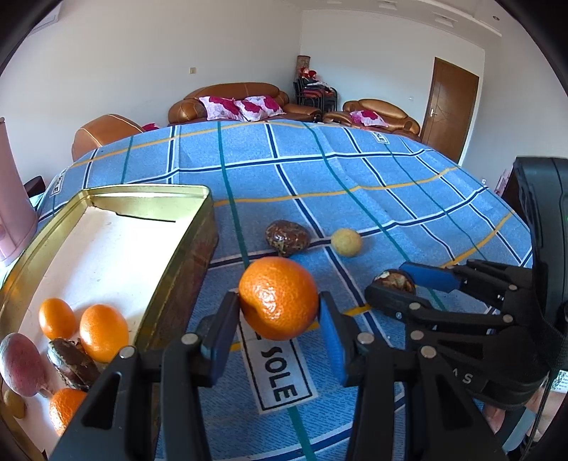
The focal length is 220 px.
Given the orange near x=277, y=290 and the small pale yellow ball-shaped fruit near x=346, y=240, the object that is smaller in reality is the small pale yellow ball-shaped fruit.
To reach the blue checked cloth near x=413, y=205, the orange near x=277, y=290 would have to move horizontally in the image, toward the right.
From the gold tin near x=164, y=202, the spot where the small pale yellow ball-shaped fruit near x=346, y=240 is lies, in the camera's frame, 17.3 centimetres to the right, 3.9 centimetres down and 1.0 centimetres back.
Distance to the camera of the orange near x=277, y=290, compared with the blue checked cloth near x=413, y=205: closer.
For the blue checked cloth near x=413, y=205 versus the orange near x=277, y=290 in the camera frame, the vertical direction is up.
